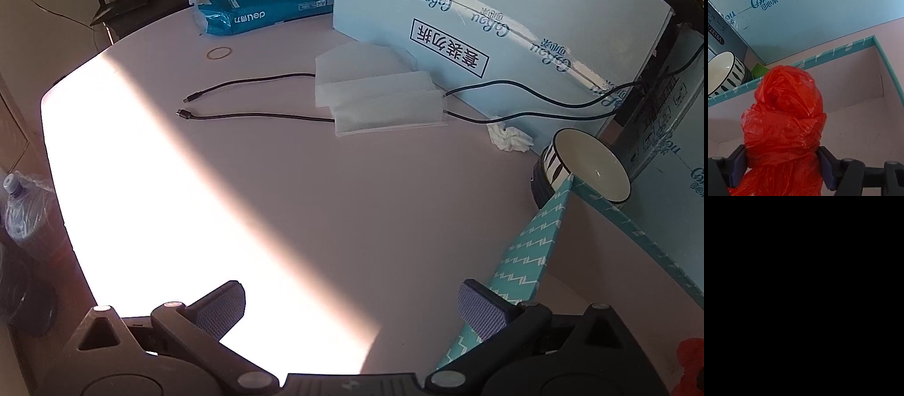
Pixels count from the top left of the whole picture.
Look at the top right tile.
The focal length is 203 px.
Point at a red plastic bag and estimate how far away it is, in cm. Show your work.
Pixel: (784, 126)
Edge pixels: (743, 135), (820, 140)
Span in the image = sqrt((820 - 743)**2 + (140 - 135)**2) = 77 px
Real span ~ 4.8 cm
Distance from the camera = focal length * real span / span in the image = 203 * 4.8 / 77 = 12.7 cm
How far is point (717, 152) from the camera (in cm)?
35.8
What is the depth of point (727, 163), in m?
0.098
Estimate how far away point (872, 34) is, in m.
0.331
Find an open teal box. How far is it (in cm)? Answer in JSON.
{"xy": [899, 88], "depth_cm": 14.2}
